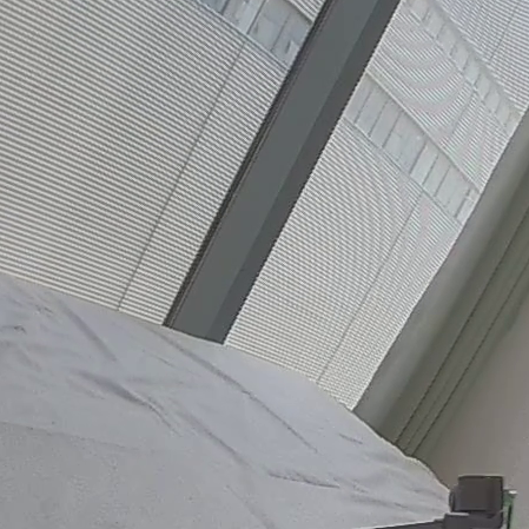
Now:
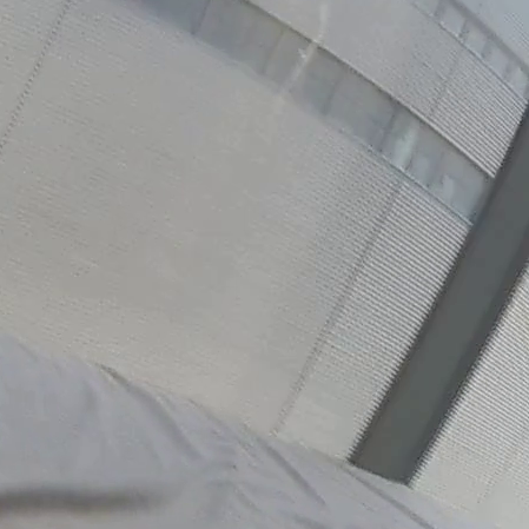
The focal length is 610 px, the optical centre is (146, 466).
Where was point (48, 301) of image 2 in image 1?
out of view
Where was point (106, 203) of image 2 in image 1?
out of view
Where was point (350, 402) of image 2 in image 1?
[161, 264]
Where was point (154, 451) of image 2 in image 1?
out of view
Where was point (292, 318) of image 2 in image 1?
[98, 184]
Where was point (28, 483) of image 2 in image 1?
out of view
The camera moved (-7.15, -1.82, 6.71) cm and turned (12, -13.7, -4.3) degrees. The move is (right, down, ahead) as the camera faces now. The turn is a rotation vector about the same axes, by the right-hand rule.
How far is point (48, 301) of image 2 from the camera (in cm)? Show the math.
Same point in image 1: out of view, so can't triangulate
Depth: about 112.0 cm
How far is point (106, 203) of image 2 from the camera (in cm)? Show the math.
Same point in image 1: out of view, so can't triangulate
Depth: about 108.6 cm
